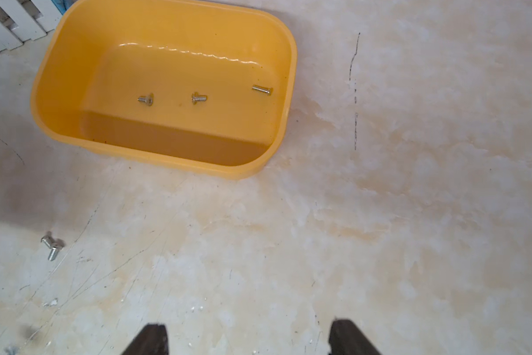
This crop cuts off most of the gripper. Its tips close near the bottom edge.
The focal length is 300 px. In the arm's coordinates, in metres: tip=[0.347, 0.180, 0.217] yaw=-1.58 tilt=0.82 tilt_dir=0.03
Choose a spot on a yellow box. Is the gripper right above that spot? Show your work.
Yellow box: pixel (134, 45)
Spot straight below the gripper: (251, 312)
Offset right in the picture ~ -0.146 m
Offset up in the picture ~ 0.282 m
Picture right, in the arm's axes = (cos(yaw), sin(yaw)) = (cos(-1.58), sin(-1.58)) = (-0.009, -1.000)
Picture up, in the arm's axes = (-sin(yaw), cos(yaw)) = (1.000, -0.009)
Move = offset right * picture right + offset up * picture up = -0.146 * (-0.009, -1.000) + 0.282 * (1.000, -0.009) = (0.283, 0.143) m
New position = tip + move = (0.347, 0.180) + (0.283, 0.143) = (0.630, 0.323) m
Distance to move = sqrt(0.283**2 + 0.143**2) = 0.317 m
Lined up (within 0.02 m)? 0.317 >= 0.02, so no
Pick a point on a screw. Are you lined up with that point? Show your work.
Screw: pixel (54, 244)
Spot straight below the gripper: (251, 312)
Offset right in the picture ~ -0.205 m
Offset up in the picture ~ 0.058 m
Picture right, in the arm's axes = (cos(yaw), sin(yaw)) = (cos(-1.58), sin(-1.58)) = (-0.009, -1.000)
Picture up, in the arm's axes = (-sin(yaw), cos(yaw)) = (1.000, -0.009)
Move = offset right * picture right + offset up * picture up = -0.205 * (-0.009, -1.000) + 0.058 * (1.000, -0.009) = (0.060, 0.204) m
New position = tip + move = (0.347, 0.180) + (0.060, 0.204) = (0.407, 0.384) m
Distance to move = sqrt(0.060**2 + 0.204**2) = 0.213 m
Lined up (within 0.02 m)? 0.213 >= 0.02, so no
